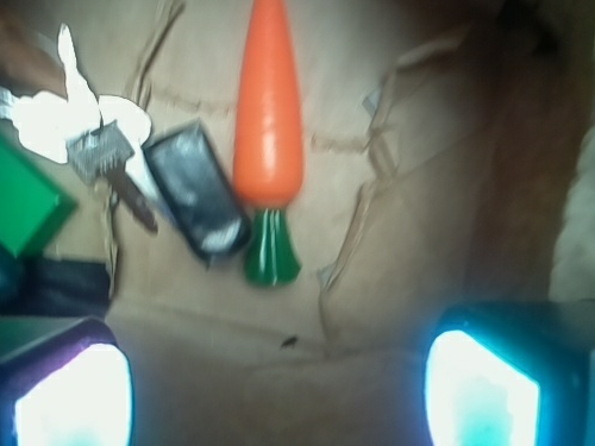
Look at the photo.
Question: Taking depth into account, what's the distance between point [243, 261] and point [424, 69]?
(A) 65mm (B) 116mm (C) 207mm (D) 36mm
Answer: B

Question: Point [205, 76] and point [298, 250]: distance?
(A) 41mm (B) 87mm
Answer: B

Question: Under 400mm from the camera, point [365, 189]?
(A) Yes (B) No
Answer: A

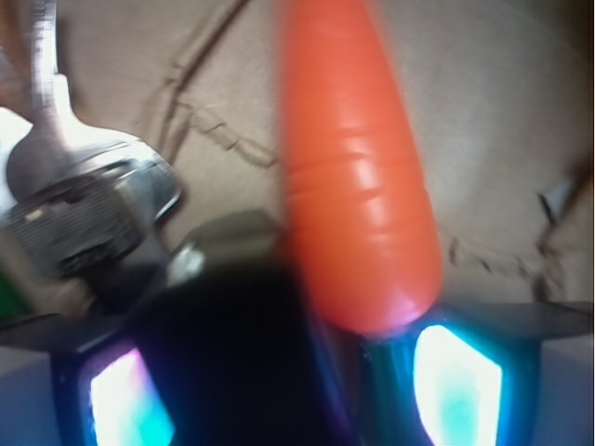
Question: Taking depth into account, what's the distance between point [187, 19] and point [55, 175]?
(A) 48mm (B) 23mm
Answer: A

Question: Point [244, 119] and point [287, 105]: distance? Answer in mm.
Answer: 12mm

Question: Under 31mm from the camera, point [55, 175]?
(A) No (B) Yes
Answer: A

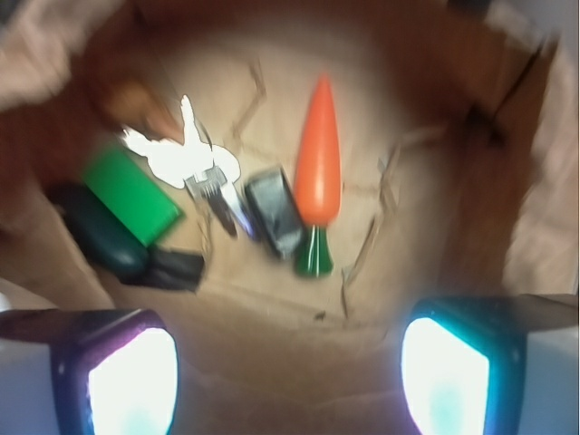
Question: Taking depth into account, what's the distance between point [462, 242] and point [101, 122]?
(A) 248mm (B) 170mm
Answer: A

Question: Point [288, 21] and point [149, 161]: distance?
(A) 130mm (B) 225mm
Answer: A

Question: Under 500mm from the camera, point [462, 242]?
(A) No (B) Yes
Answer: B

